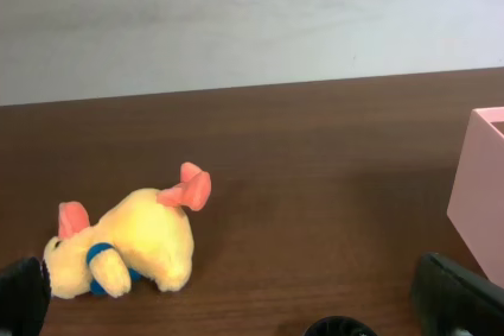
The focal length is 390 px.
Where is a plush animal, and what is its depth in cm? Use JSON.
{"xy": [138, 245], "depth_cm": 28.3}
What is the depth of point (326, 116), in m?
0.51
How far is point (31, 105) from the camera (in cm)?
65.0
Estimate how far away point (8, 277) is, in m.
0.08
